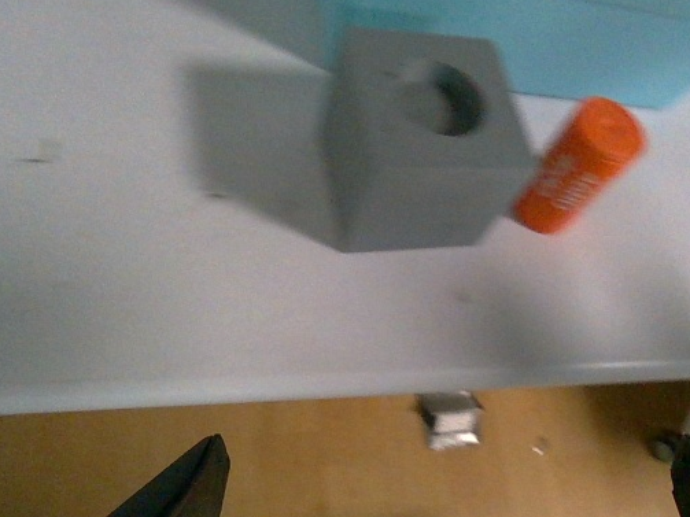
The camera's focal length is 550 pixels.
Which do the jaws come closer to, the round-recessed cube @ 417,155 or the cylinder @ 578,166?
The round-recessed cube
